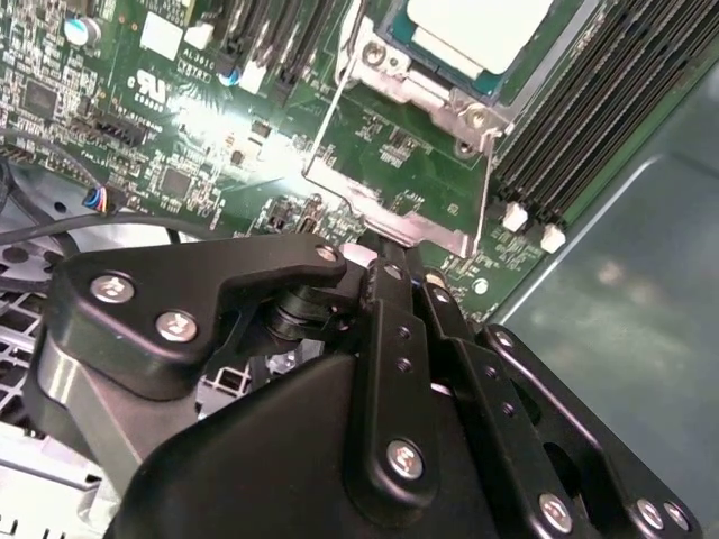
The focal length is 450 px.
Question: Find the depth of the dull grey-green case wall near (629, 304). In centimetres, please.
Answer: 19.9

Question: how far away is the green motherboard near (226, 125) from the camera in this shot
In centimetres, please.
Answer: 18.2

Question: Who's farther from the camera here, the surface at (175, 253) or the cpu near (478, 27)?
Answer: cpu near (478, 27)

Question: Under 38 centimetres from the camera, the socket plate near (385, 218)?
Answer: yep

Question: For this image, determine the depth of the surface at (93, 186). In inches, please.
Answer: 7.7

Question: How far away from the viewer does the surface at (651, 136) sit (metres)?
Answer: 0.183

